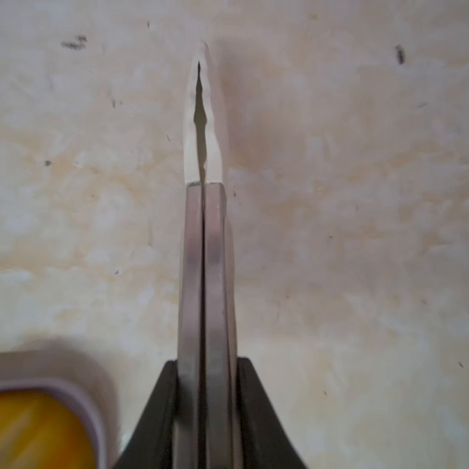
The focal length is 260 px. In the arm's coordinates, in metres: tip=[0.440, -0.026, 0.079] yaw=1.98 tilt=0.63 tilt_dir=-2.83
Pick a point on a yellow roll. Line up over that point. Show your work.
Yellow roll: at (17, 430)
Spot straight below the gripper: (199, 379)
Gap right in the picture ~ -0.083 m
Gap up in the picture ~ -0.034 m
Picture right, in the arm's axes = (cos(yaw), sin(yaw)) = (cos(1.98), sin(1.98)) = (-0.398, 0.917)
Picture up, in the arm's axes = (-sin(yaw), cos(yaw)) = (-0.917, -0.398)
Move = gap right * picture right + gap up * picture up = -0.083 * (-0.398, 0.917) + (-0.034) * (-0.917, -0.398) = (0.064, -0.063) m
New position = tip + move = (0.440, -0.026) + (0.064, -0.063) = (0.504, -0.089) m
Length of the move = sqrt(0.064**2 + (-0.063)**2) = 0.090 m
Lined up before moving (within 0.02 m)? 0.090 >= 0.02, so no
